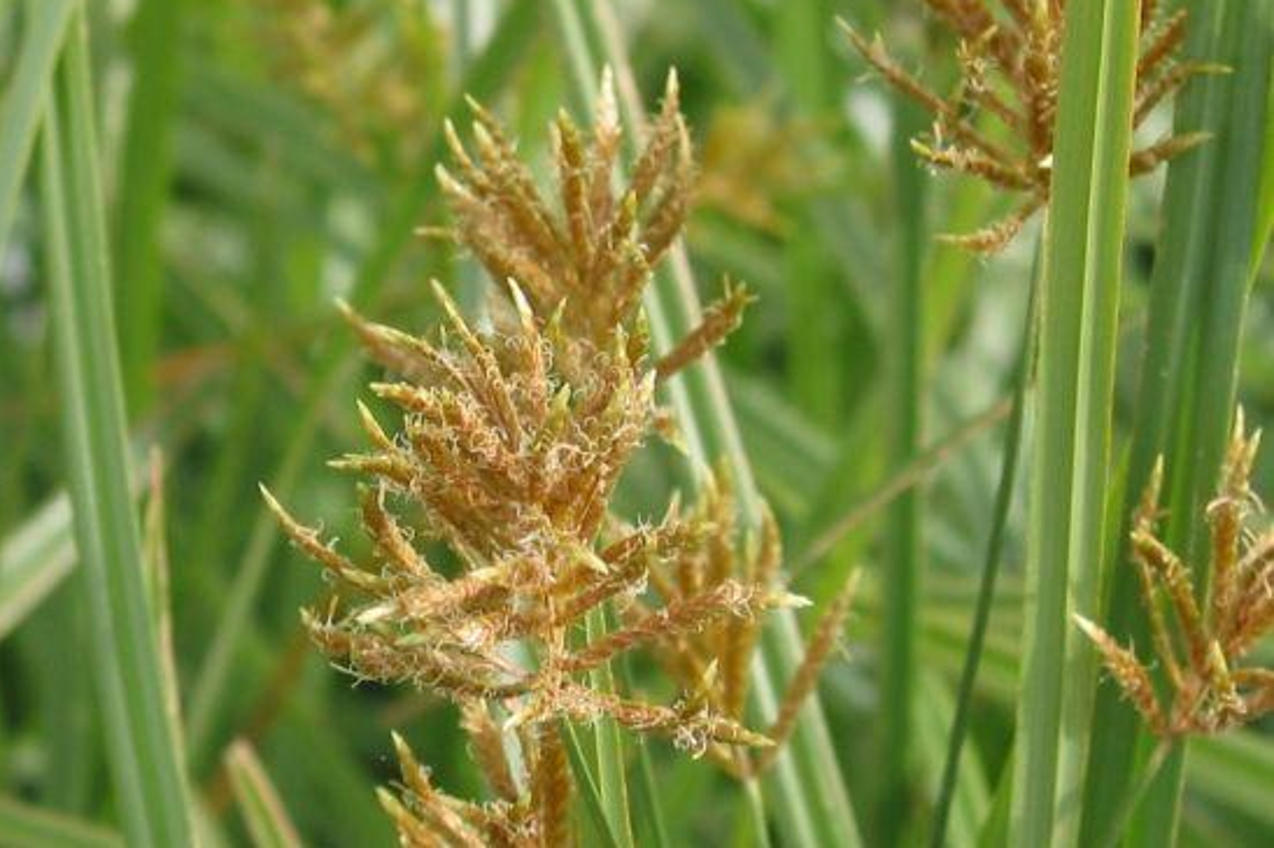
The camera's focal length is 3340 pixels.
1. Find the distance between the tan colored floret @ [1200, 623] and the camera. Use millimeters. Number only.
198
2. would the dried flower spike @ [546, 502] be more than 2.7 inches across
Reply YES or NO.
NO
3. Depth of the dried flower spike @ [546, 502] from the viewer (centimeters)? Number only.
17.9
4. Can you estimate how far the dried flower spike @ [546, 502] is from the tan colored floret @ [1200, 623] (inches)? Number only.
1.7
